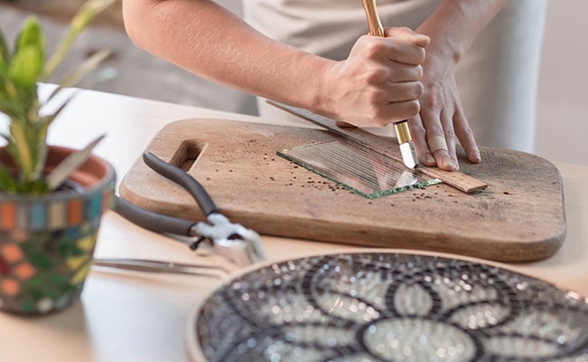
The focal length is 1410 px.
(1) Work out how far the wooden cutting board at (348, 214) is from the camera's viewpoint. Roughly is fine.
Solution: 141 centimetres
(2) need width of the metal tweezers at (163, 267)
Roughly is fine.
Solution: 1 centimetre
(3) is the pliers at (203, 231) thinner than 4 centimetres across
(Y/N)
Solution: N
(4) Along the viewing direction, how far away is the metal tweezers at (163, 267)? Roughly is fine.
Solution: 131 centimetres
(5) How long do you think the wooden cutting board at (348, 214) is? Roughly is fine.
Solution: 44 centimetres
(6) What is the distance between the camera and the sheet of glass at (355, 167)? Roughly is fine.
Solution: 154 centimetres
